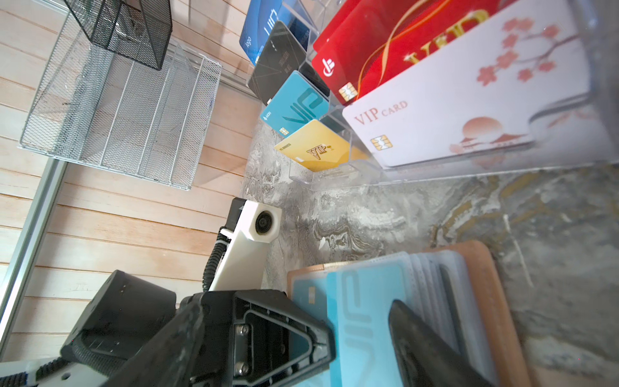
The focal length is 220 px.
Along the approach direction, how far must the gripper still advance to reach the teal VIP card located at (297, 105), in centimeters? 12.1
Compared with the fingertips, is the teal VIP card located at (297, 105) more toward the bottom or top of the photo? top
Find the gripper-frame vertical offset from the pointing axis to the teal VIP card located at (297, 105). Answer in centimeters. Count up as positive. 6.6
